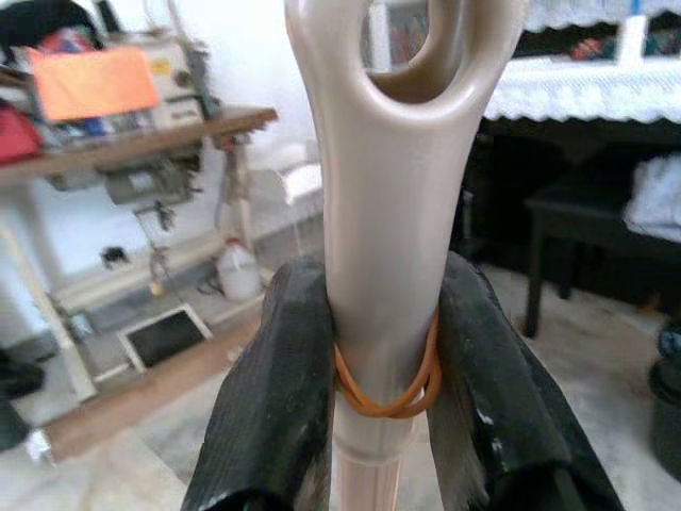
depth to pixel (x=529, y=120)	107.1 cm
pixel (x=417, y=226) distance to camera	6.5 cm
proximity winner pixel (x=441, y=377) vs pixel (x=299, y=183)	pixel (x=441, y=377)
